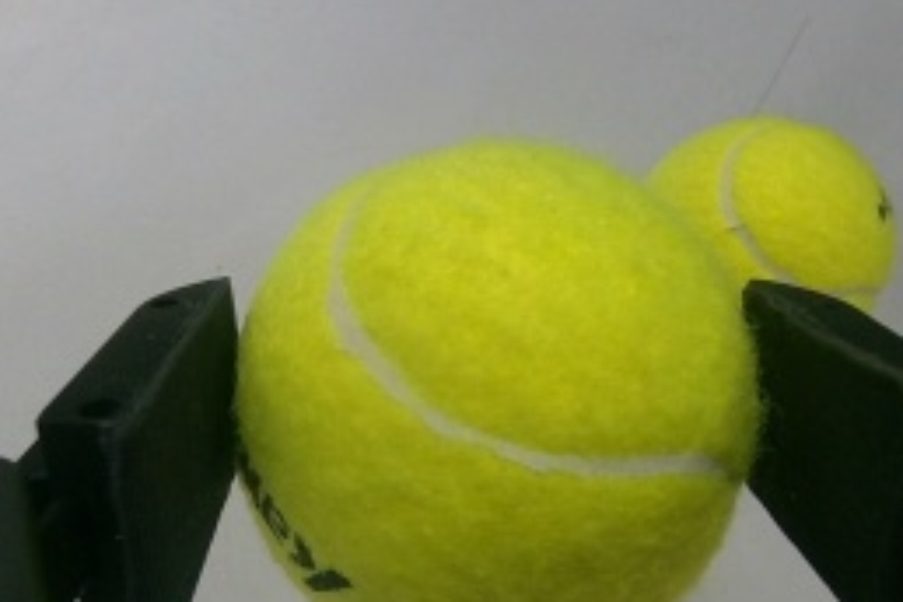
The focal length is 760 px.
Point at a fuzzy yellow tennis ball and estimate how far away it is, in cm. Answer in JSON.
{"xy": [775, 187], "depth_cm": 17.4}
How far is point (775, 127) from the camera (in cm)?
18.3
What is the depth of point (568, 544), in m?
0.07
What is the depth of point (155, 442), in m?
0.07
